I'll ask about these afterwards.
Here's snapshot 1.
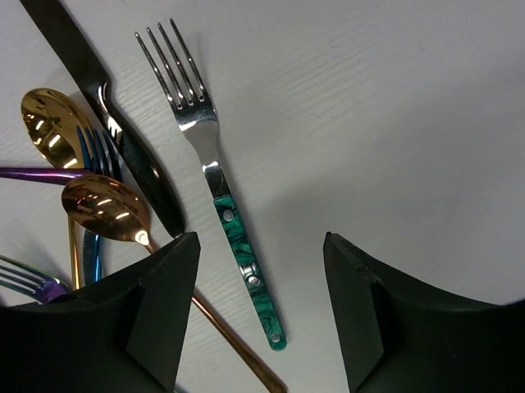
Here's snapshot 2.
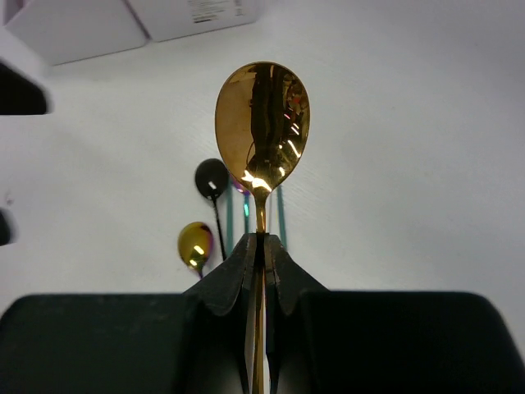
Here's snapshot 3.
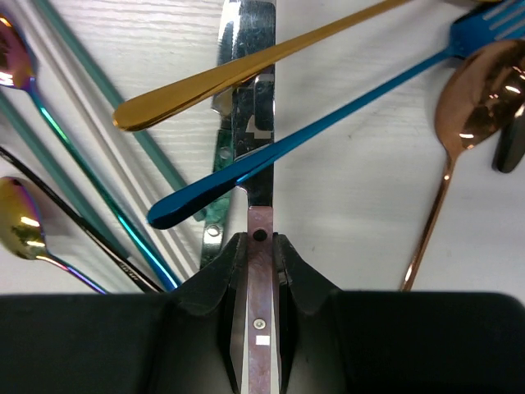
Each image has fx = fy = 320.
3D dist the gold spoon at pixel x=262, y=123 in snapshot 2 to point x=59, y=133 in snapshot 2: 37.6 cm.
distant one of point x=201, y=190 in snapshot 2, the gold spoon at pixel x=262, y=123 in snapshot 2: Point x=201, y=190 in snapshot 2.
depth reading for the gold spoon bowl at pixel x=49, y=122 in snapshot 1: 17.5 cm.
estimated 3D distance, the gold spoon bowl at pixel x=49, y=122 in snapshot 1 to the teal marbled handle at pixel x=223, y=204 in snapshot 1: 10.5 cm.
